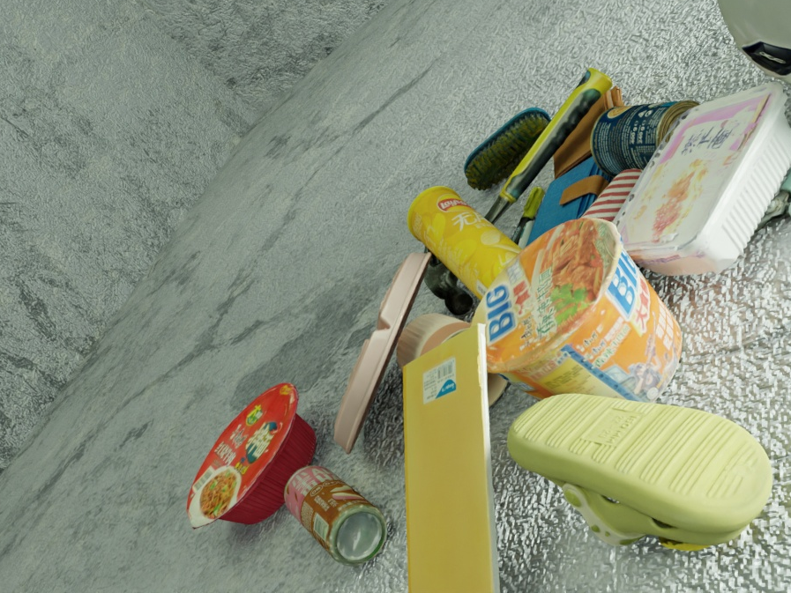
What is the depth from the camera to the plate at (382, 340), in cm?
86.3
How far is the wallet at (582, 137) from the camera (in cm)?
98.3
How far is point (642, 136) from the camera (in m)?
0.77
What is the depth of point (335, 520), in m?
0.76
